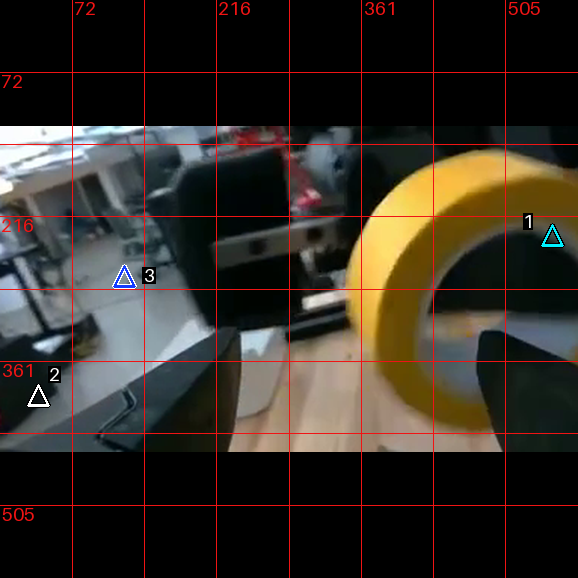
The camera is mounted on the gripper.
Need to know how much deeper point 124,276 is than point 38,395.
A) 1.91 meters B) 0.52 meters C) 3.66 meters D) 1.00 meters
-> A
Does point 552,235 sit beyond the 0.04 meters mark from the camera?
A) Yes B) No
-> A
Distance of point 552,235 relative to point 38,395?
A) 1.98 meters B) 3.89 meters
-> B
